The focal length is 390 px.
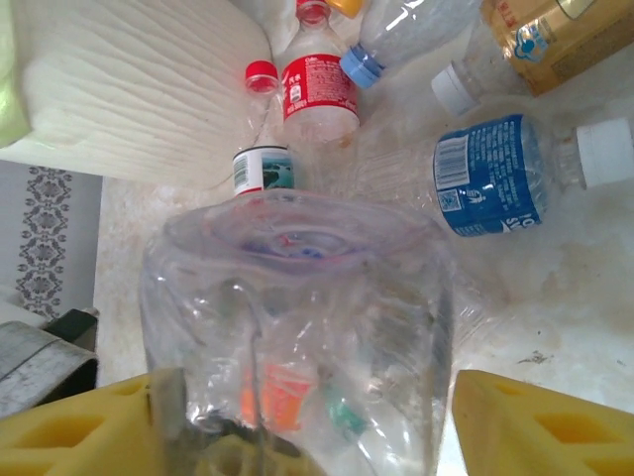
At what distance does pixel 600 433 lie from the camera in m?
0.07

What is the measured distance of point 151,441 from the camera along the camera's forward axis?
0.251 ft

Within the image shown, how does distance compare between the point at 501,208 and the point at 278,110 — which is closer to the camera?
the point at 501,208

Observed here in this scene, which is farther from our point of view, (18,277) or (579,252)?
(18,277)

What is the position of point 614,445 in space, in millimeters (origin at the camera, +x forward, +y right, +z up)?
(59, 46, -31)

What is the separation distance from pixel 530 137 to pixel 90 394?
0.21m

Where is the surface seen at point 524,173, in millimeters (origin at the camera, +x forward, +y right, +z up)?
(191, 102, 34)

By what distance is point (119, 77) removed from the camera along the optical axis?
0.31m

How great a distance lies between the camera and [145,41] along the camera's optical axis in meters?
0.31

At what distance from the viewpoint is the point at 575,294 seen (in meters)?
0.22

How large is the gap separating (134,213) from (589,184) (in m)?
0.61

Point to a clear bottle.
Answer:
[296,297]

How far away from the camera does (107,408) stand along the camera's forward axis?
0.234 ft

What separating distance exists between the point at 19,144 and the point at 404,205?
311 millimetres

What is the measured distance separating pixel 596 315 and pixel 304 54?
0.27 metres

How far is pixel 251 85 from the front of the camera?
0.38 metres

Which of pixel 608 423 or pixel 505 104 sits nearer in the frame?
pixel 608 423

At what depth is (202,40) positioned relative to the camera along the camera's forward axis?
0.35 metres
